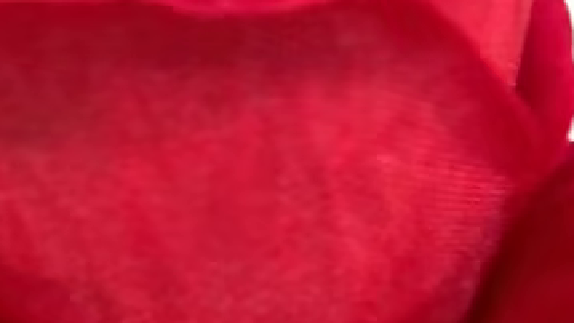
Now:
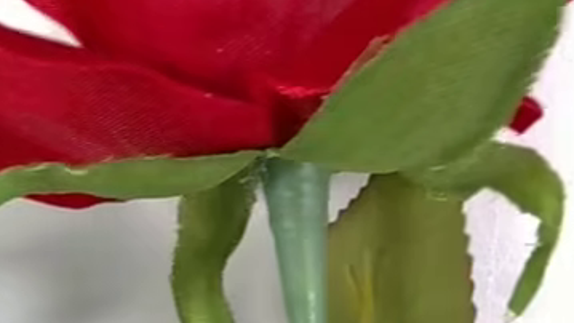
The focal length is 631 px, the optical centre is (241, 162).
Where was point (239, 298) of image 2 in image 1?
out of view
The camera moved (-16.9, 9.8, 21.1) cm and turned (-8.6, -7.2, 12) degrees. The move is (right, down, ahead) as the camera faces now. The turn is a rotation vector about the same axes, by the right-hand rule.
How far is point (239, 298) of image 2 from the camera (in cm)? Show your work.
In image 1: out of view, so can't triangulate
Estimated depth ≈ 12.5 cm
